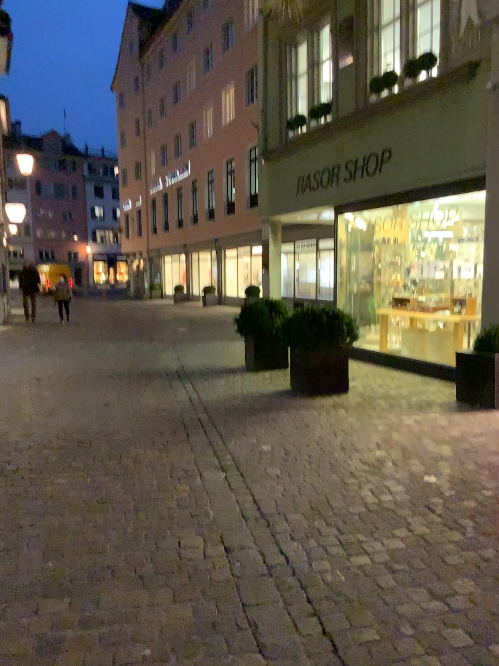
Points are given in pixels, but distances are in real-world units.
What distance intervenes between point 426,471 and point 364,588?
1.47 m

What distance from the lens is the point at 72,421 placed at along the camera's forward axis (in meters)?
4.79

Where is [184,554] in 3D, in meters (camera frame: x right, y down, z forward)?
(-0.30, 1.06, 2.55)

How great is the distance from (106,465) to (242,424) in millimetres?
1405

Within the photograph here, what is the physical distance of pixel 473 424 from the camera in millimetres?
4656

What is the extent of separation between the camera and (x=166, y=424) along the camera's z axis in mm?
4773

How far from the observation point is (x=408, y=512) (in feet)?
9.80

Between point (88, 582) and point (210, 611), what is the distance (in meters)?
0.55

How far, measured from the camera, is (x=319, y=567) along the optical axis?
8.05 feet

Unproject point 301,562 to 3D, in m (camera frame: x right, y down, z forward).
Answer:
(0.24, 1.07, 2.50)

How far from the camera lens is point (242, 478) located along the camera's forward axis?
3.53 metres

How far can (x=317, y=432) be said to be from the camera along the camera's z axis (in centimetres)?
453

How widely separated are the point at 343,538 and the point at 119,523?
3.74 feet

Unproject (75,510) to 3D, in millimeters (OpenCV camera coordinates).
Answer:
(-941, 1000, 2992)

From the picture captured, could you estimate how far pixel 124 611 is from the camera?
2111 millimetres

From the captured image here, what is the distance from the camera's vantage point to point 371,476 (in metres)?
3.53

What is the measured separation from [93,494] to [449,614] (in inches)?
79.0
